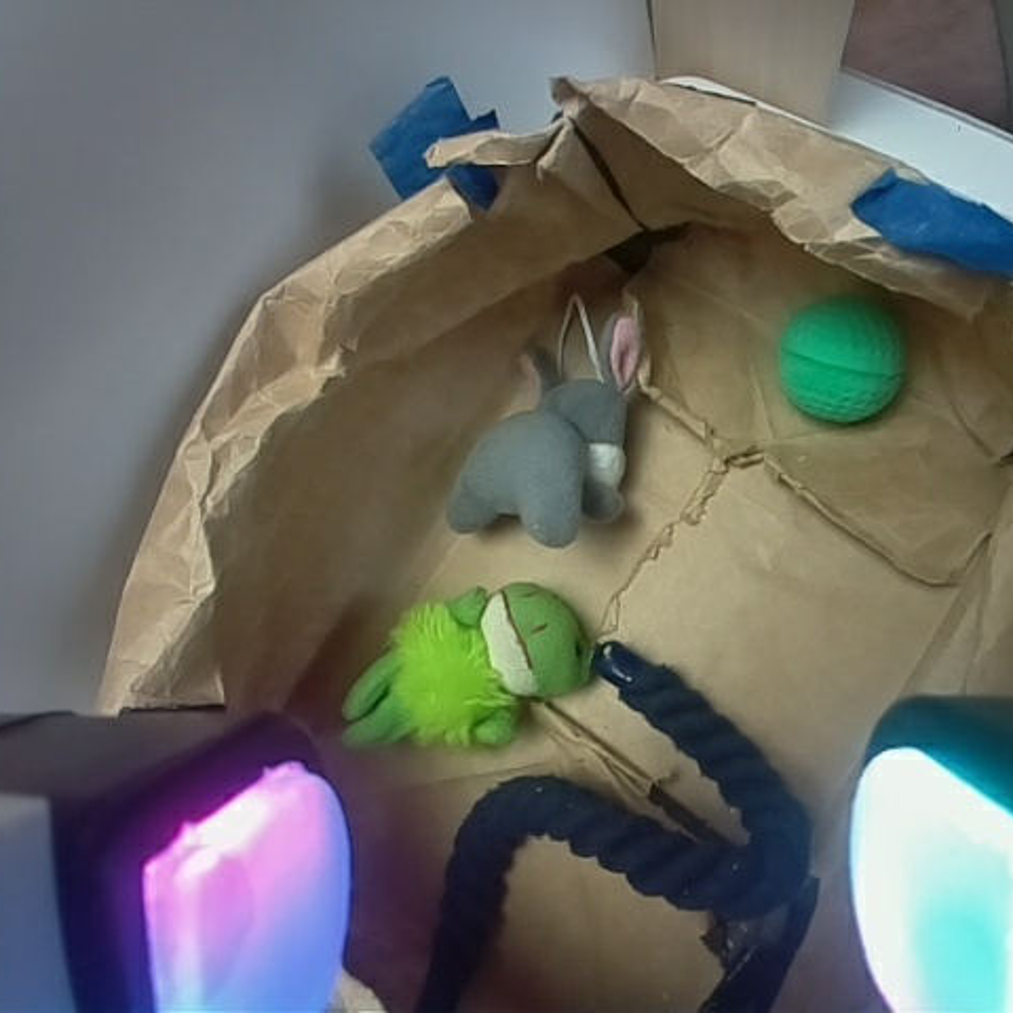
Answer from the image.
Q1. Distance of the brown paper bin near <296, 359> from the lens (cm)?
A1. 18.7 centimetres

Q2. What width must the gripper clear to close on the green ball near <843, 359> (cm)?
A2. 3.8 centimetres

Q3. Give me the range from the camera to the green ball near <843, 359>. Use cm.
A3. 21.2 centimetres

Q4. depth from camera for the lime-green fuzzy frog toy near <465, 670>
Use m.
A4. 0.209 metres

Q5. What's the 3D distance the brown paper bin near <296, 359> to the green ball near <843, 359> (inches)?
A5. 6.3 inches

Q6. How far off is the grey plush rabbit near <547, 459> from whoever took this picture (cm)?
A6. 20.9 centimetres

